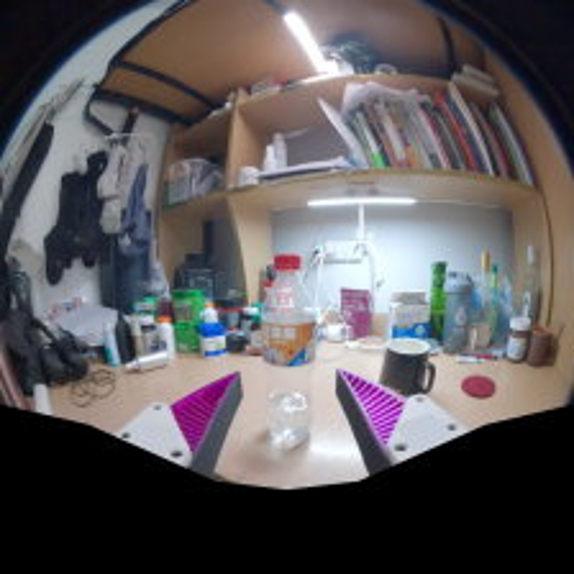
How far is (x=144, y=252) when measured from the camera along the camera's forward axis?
70.1cm

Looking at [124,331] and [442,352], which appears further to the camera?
[442,352]

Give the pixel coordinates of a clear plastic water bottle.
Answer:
(288,319)

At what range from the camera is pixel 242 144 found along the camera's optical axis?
25.78 inches

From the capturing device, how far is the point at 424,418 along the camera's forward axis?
6.8cm

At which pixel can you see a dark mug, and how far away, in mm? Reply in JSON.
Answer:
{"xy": [411, 370], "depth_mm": 321}

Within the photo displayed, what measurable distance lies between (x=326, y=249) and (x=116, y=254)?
82.8cm

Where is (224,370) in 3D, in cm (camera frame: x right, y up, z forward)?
(-15.1, -19.9, 48.7)

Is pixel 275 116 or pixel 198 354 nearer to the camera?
pixel 198 354

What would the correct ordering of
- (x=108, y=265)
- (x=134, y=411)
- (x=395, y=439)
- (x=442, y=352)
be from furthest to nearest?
(x=108, y=265), (x=442, y=352), (x=134, y=411), (x=395, y=439)

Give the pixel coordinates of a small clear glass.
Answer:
[288, 411]

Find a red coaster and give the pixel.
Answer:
(477,388)

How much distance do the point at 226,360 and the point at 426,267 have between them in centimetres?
77.9

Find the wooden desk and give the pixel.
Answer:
(503, 411)

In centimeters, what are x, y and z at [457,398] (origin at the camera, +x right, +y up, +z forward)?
(31.8, -21.2, 28.3)

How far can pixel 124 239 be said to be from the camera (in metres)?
0.570

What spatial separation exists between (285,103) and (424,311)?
2.683 ft

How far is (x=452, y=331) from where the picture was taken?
0.482 metres

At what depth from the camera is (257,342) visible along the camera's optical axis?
1.913 feet

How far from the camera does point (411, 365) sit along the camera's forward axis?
32.1 cm

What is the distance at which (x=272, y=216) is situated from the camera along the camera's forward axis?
39.35 inches

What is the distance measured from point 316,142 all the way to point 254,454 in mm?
1077
